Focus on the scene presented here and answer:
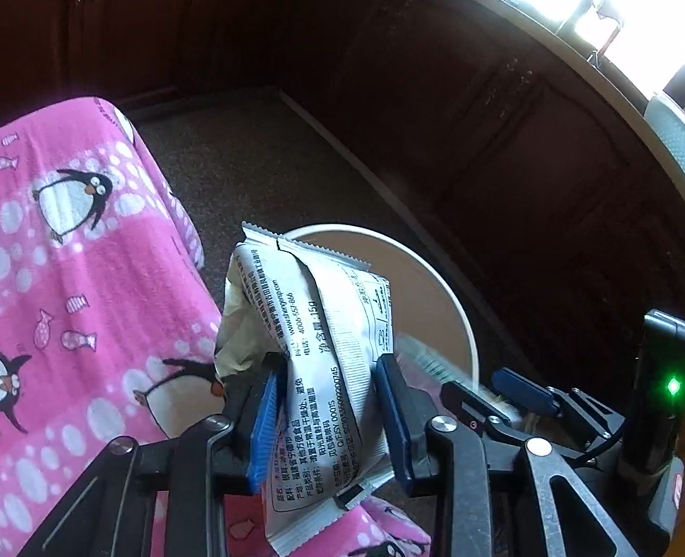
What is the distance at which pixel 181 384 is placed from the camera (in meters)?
0.141

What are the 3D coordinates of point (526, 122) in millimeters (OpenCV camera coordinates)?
(473, -397, 663)

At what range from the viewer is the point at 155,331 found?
0.484 ft

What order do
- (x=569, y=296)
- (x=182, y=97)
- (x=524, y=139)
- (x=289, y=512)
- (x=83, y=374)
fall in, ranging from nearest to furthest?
(x=289, y=512) → (x=83, y=374) → (x=524, y=139) → (x=569, y=296) → (x=182, y=97)

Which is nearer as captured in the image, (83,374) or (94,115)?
(83,374)

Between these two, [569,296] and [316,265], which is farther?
[569,296]

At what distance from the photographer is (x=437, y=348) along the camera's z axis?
38.7cm

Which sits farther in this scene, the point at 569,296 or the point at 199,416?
the point at 569,296

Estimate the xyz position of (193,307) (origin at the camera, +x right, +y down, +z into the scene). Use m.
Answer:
(-0.080, 0.015, 0.163)

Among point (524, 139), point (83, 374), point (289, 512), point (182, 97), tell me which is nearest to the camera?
point (289, 512)

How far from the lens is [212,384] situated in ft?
0.482

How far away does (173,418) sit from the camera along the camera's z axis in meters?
0.131

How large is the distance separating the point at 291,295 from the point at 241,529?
117mm

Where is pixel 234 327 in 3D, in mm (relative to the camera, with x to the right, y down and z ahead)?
(-39, 18, 113)

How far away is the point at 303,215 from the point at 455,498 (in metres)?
0.981

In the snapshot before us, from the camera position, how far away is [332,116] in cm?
113.2

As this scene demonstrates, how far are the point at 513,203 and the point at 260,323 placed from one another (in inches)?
34.59

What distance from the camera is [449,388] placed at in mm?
192

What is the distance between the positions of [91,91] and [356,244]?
3.376 ft

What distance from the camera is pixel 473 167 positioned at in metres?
0.838

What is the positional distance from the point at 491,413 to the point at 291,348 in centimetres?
13.2

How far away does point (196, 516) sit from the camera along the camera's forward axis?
4.4cm

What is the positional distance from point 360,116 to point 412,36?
360 mm
